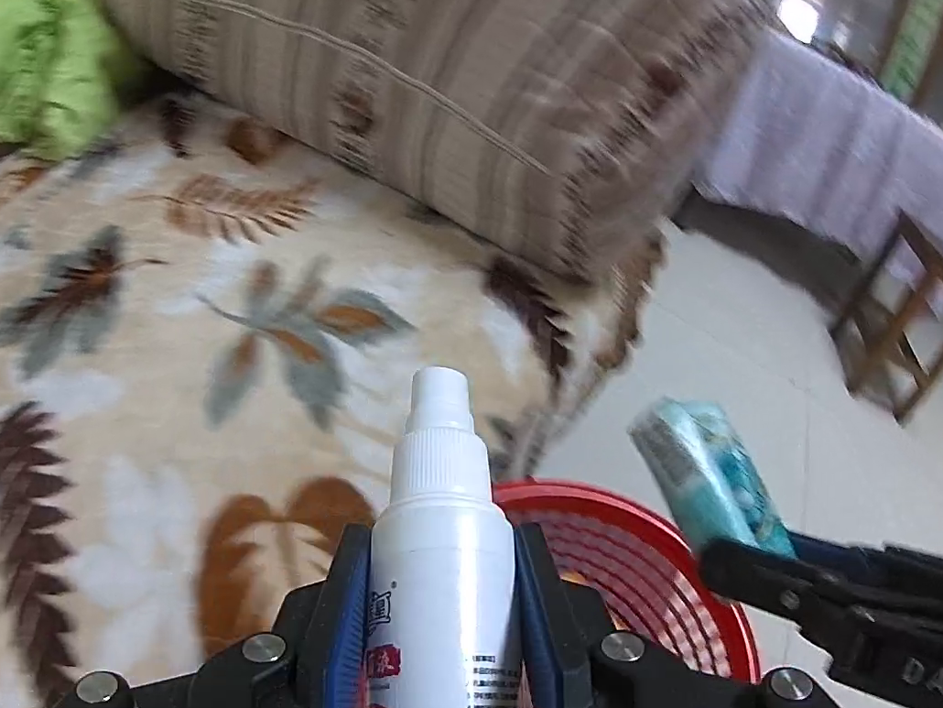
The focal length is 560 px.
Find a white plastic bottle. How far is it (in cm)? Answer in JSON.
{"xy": [443, 649], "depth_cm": 8.9}
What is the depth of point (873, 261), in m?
1.31
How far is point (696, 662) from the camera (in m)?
0.28
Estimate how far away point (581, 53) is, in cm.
34.5
